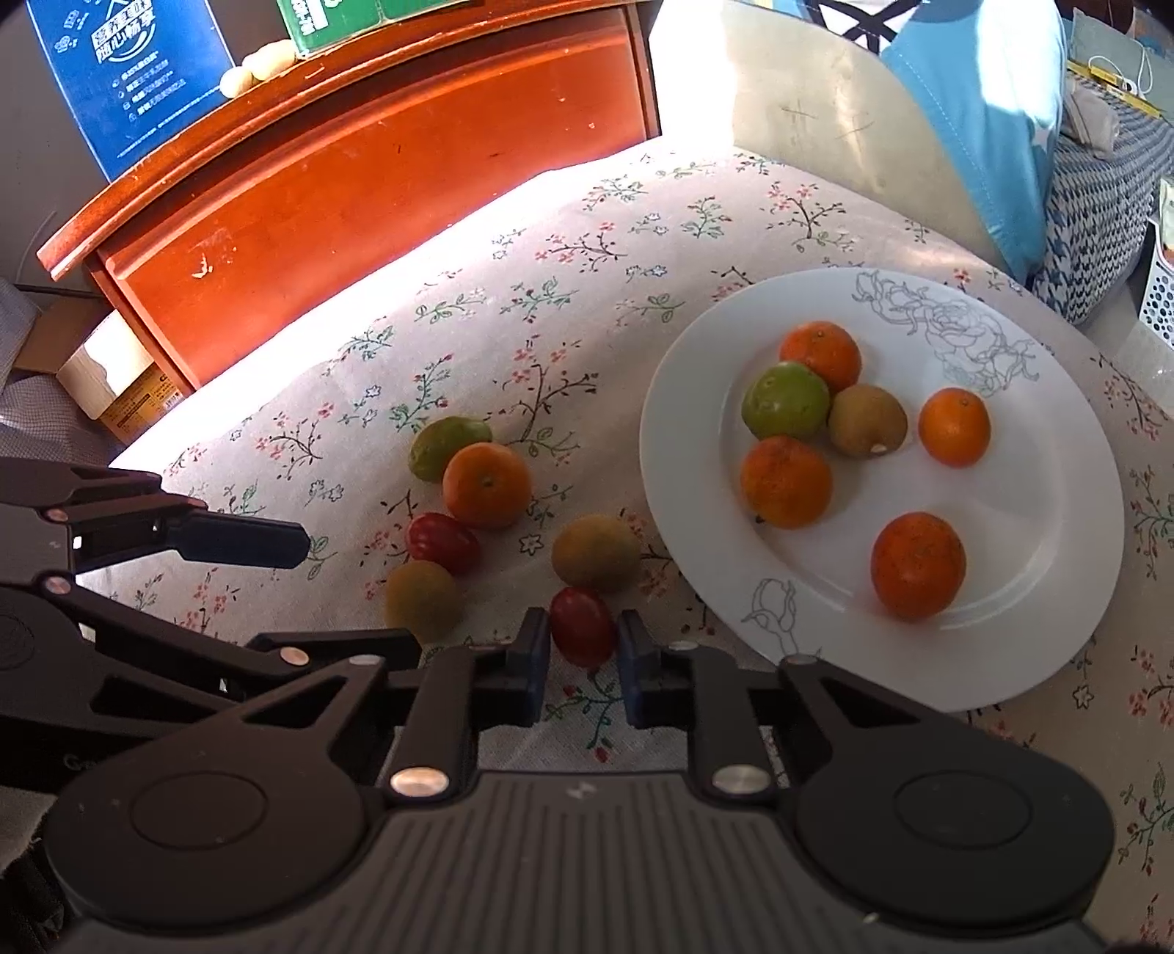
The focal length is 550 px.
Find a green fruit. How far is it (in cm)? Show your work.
Pixel: (445, 445)
Opposite edges: (412, 471), (476, 418)
Apparent size = √((476 − 412)² + (471 − 418)²) = 83 px
True size ≈ 3.4 cm
Depth = focal length × true size ÷ apparent size = 550 × 3.4 ÷ 83 = 22.5 cm
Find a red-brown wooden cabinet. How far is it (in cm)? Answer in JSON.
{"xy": [367, 169], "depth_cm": 30.8}
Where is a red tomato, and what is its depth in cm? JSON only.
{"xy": [442, 541], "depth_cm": 18.9}
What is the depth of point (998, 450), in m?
0.169
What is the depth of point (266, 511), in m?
0.240
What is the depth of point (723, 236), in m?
0.285
